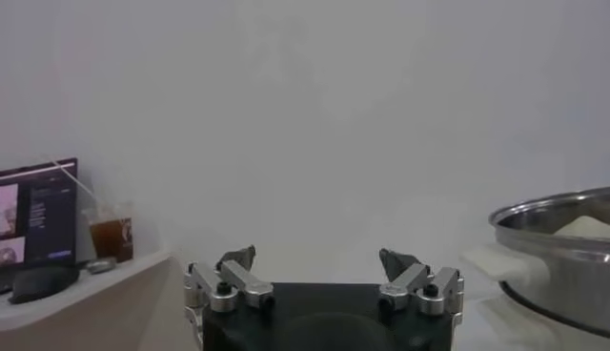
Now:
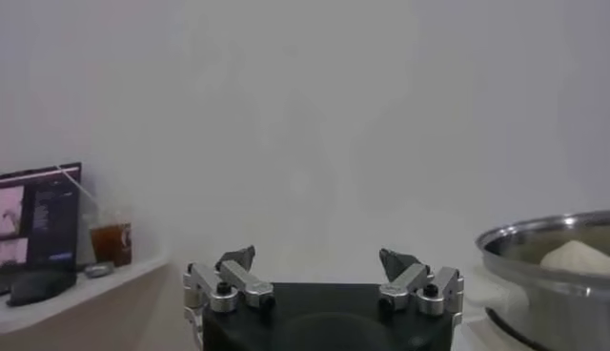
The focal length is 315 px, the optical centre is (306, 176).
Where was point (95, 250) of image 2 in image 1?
[96, 246]
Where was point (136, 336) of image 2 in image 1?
[140, 332]
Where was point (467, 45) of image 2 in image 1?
[466, 28]
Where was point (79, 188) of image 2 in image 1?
[77, 183]
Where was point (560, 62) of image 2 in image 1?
[560, 42]
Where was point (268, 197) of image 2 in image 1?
[270, 188]
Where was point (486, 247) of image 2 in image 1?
[499, 223]
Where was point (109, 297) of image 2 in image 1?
[111, 294]
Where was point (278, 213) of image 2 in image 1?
[281, 203]
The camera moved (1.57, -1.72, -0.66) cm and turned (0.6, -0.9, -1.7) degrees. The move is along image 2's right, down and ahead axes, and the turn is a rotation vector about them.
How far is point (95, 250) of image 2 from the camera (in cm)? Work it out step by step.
Match in image 1: (96, 246)
Lens distortion: small
Corrected for the turn = (96, 246) rotated by (-0.6, 0.9, 1.7) degrees = (101, 243)
Shift in y = 243 − 250 = -7 px, too small to triangulate
Estimated depth ≈ 64.8 cm
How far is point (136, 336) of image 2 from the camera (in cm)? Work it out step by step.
Match in image 1: (140, 332)
Lens distortion: small
Corrected for the turn = (140, 332) rotated by (-0.6, 0.9, 1.7) degrees = (141, 330)
Shift in y = 330 − 336 = -6 px, too small to triangulate
Estimated depth ≈ 74.3 cm
